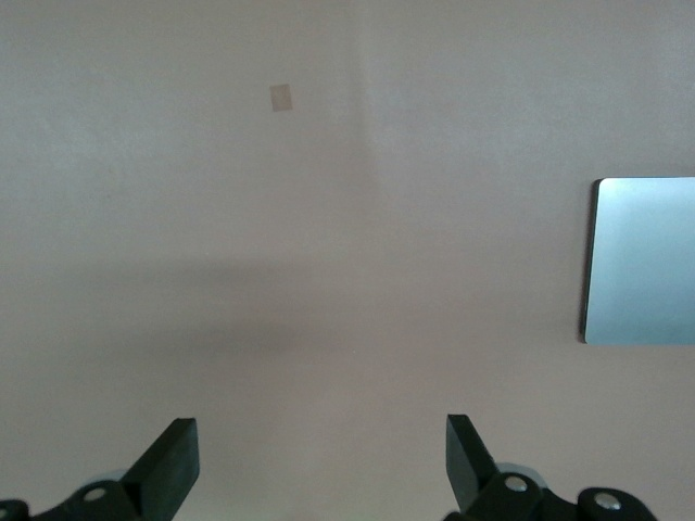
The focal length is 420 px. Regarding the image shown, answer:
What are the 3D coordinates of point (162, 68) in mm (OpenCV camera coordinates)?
(-224, -233, 495)

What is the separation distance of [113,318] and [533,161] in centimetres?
57.3

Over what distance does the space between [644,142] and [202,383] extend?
634 millimetres

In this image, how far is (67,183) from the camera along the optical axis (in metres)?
0.53

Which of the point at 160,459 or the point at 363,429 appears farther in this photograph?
the point at 363,429

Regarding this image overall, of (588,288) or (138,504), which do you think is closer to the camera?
(138,504)

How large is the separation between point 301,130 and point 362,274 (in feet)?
0.62

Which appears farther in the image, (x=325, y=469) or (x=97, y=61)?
(x=325, y=469)

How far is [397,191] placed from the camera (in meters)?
0.51

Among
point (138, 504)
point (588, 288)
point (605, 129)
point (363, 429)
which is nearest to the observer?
point (138, 504)

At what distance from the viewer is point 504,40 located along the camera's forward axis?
0.48m

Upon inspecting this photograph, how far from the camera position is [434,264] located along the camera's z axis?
1.736 feet

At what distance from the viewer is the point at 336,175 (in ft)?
1.68

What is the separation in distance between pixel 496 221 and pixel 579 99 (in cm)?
16.8

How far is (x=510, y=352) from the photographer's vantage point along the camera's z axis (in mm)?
548

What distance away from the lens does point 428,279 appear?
20.99 inches

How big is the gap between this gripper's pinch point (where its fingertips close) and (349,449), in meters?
0.46

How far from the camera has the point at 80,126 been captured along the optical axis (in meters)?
0.51

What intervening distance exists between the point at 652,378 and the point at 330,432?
1.420 feet

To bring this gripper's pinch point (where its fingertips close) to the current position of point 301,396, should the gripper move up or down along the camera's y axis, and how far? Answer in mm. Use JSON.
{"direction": "down", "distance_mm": 116}

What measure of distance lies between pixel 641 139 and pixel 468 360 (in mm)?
338

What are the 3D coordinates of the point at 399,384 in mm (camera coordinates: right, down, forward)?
(64, 160, 561)

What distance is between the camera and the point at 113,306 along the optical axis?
21.81 inches

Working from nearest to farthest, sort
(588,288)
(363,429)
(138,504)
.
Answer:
1. (138,504)
2. (588,288)
3. (363,429)

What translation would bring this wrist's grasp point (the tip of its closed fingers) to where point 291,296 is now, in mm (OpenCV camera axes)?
(-66, -21, 379)

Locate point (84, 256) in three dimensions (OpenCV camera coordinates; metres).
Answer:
(-0.346, -0.011, 0.542)

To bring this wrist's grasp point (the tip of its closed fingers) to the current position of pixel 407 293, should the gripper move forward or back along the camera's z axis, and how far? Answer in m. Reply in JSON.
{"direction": "forward", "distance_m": 0.373}
